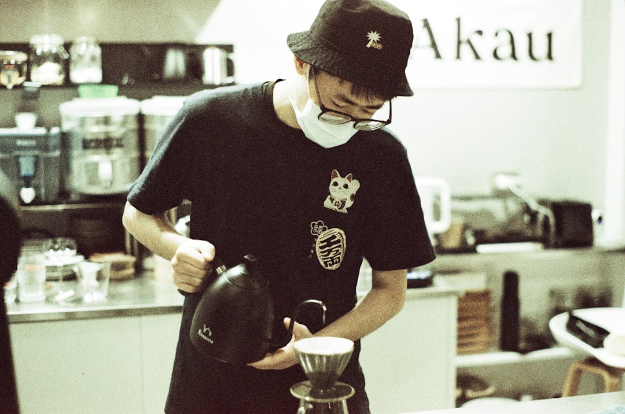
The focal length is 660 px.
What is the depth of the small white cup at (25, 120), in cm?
280.1
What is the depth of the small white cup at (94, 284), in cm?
251.8
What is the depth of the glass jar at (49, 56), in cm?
277.7
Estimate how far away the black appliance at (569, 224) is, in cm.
320.7
